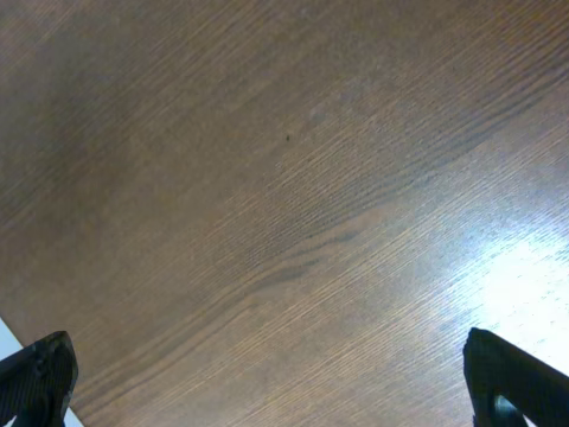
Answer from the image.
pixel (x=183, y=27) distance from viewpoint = 11.7 inches
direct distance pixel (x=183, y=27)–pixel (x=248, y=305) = 9.0 inches
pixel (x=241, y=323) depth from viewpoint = 12.5 inches
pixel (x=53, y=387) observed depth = 3.3 inches
